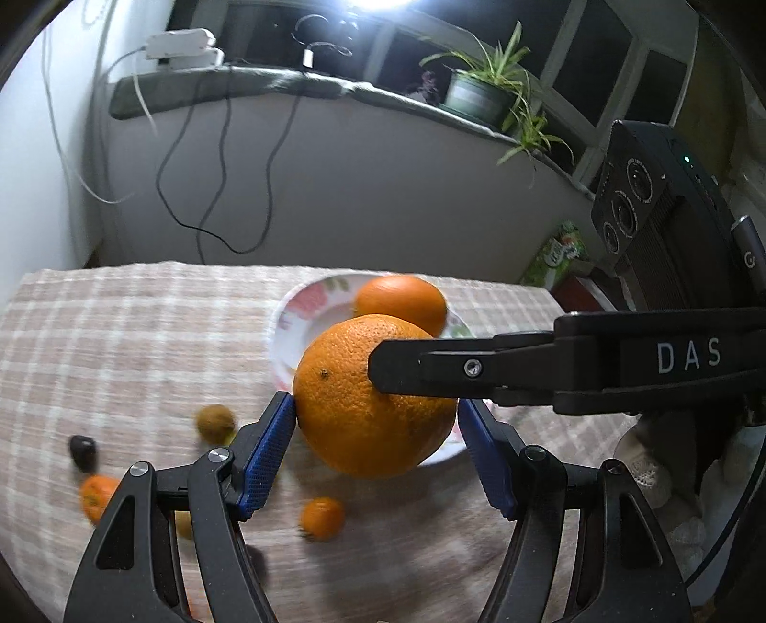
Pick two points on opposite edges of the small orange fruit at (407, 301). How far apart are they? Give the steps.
Physical span ≈ 6.9 cm
Opposite edges: (360, 289), (446, 312)
Span in the image = √((446 - 360)² + (312 - 289)²) = 89 px
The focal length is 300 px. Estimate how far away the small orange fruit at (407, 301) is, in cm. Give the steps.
Distance = focal length × physical span / span in the image = 300 × 6.9 / 89 = 23.3 cm
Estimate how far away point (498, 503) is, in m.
0.067
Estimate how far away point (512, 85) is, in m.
0.436
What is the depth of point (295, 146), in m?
0.433
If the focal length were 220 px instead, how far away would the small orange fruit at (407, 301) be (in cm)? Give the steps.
Distance = focal length × physical span / span in the image = 220 × 6.9 / 89 = 17.1 cm
